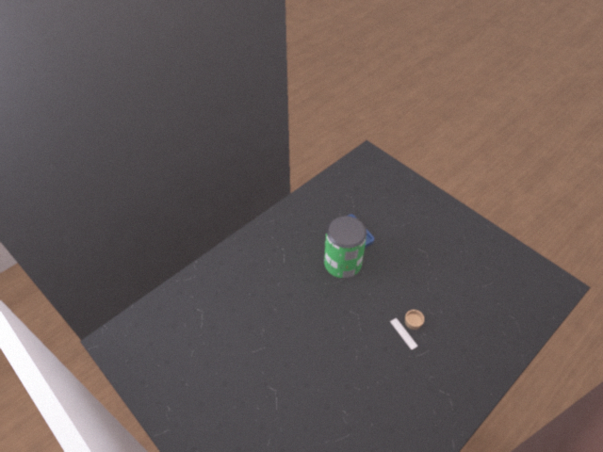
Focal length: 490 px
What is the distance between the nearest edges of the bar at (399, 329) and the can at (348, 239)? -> 5 in
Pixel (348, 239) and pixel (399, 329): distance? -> 7 in
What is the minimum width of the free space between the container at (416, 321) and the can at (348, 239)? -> 5 in
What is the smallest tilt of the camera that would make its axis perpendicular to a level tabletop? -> 38 deg
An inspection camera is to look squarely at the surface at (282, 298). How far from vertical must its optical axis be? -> 0 deg
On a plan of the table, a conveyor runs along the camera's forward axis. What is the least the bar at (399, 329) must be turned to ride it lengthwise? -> 30 deg
